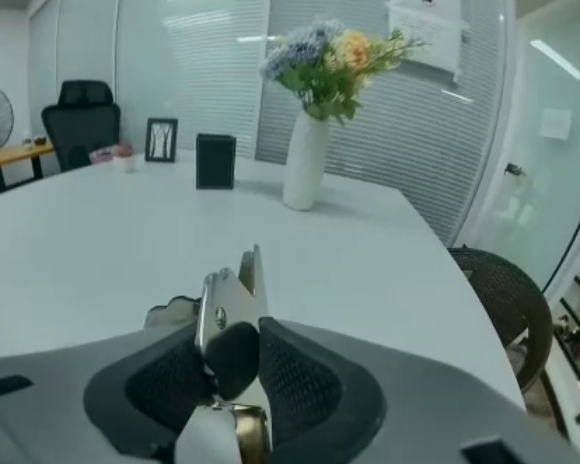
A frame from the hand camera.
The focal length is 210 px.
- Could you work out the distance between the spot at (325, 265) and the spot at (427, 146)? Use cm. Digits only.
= 88.3
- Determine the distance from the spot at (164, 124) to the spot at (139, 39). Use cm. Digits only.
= 93.1
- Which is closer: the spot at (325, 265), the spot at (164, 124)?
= spot at (325, 265)
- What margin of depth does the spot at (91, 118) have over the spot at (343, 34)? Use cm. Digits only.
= 57.5
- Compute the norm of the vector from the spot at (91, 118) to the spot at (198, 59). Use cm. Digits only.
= 75.9
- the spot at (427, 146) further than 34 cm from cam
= Yes
